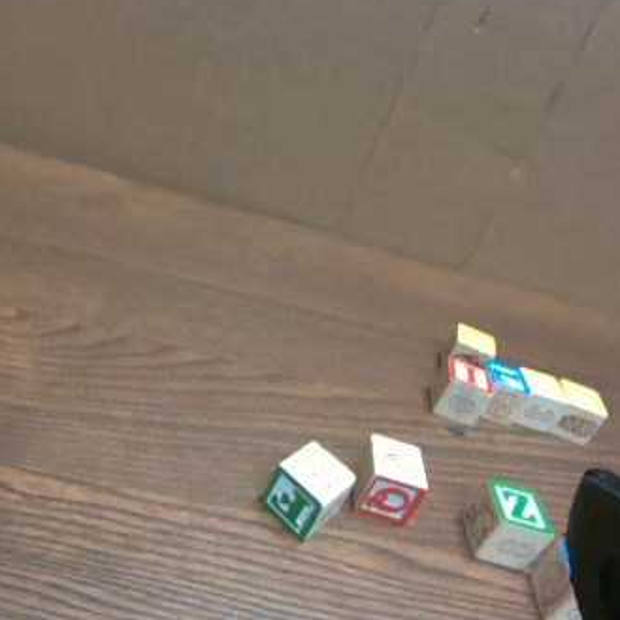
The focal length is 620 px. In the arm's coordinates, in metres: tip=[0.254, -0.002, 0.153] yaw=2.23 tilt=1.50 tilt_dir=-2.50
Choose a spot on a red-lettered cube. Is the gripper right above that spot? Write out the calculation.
Red-lettered cube: pixel (391, 489)
Spot straight below the gripper: below the picture
Error right in the picture ≈ 0.126 m
Error up in the picture ≈ 0.155 m
Picture right, in the arm's axes = (cos(yaw), sin(yaw)) = (cos(2.23), sin(2.23)) = (-0.612, 0.790)
Picture up, in the arm's axes = (-sin(yaw), cos(yaw)) = (-0.790, -0.612)
Move = error right * picture right + error up * picture up = 0.126 * (-0.612, 0.790) + 0.155 * (-0.790, -0.612) = (-0.200, 0.005) m
Target = tip + move = (0.254, -0.002) + (-0.200, 0.005) = (0.054, 0.003) m
Length of the move = sqrt((-0.200)^2 + 0.005^2) = 0.200 m
Lined up (within 0.02 m)? 0.200 >= 0.02, so no
